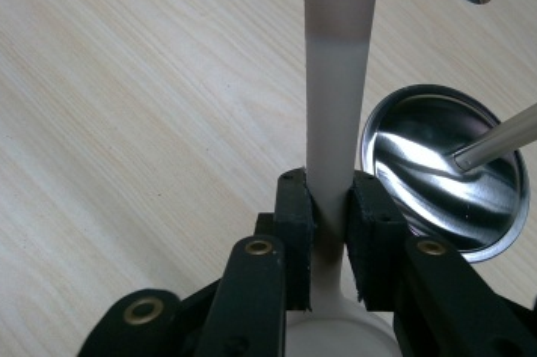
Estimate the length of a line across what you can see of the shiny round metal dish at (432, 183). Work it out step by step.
True span ≈ 14.8 cm
Edge pixels: (387, 97), (515, 237)
Span in pixels = √((515 − 387)² + (237 − 97)²) = 190 px
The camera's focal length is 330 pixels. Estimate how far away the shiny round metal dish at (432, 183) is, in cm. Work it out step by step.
Depth = focal length × true span ÷ span in pixels = 330 × 14.8 ÷ 190 = 25.7 cm
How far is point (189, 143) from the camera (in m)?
0.224
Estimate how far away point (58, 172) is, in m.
0.201
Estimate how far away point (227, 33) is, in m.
0.257
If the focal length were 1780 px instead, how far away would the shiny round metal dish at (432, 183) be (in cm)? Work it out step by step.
Depth = focal length × true span ÷ span in pixels = 1780 × 14.8 ÷ 190 = 138.7 cm
